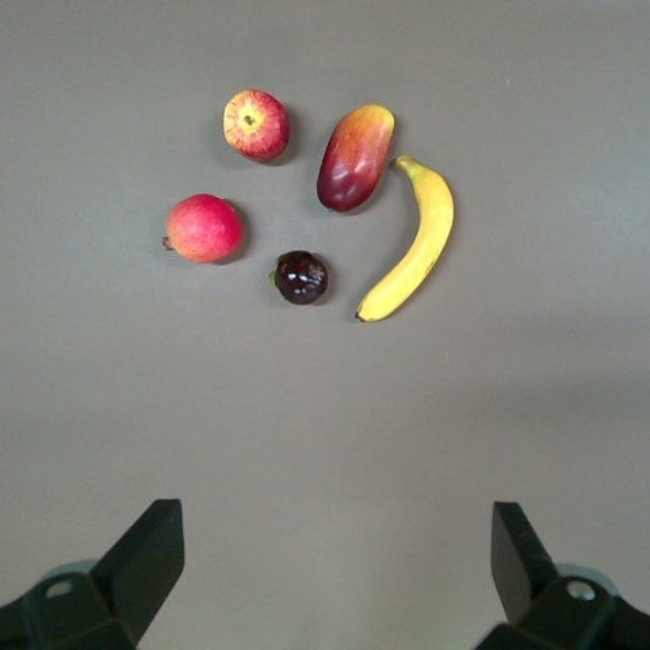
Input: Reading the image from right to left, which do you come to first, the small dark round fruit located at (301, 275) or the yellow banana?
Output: the yellow banana
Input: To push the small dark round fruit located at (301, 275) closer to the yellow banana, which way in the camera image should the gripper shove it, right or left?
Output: right
